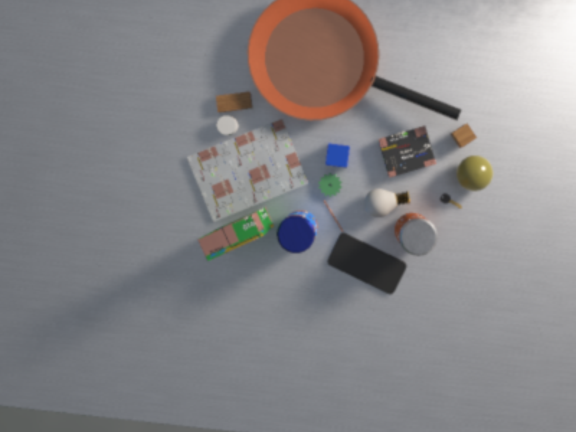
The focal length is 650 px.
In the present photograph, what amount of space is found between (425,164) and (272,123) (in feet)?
0.970

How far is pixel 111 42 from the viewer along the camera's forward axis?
1.241 metres

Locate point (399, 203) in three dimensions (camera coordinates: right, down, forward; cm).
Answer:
(20.7, -2.3, 119.2)

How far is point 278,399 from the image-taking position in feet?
4.173

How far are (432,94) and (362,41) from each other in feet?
0.545

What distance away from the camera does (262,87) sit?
119.0 cm

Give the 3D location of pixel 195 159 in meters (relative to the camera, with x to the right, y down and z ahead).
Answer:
(-0.173, -0.107, 1.237)

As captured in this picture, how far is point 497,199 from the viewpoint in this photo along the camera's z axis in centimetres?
120.1

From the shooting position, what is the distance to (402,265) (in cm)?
122.0

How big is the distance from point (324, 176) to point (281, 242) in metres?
0.169

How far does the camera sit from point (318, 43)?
120.2 centimetres

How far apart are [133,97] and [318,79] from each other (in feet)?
1.153

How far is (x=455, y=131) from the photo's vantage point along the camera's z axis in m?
1.166

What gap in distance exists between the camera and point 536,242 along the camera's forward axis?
3.943ft
